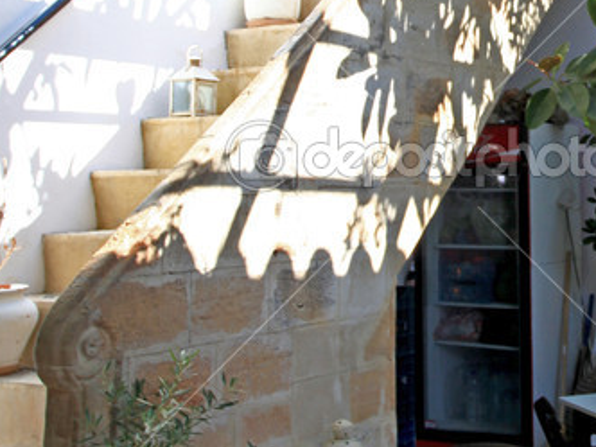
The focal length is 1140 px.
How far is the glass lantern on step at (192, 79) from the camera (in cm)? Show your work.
Endpoints: (194, 45), (194, 116)
Real span ≈ 28.6 cm
Span in the image = 116 - 45 = 71 px
Distance from the camera = focal length × real span / span in the image = 1140 × 28.6 / 71 = 459.2 cm
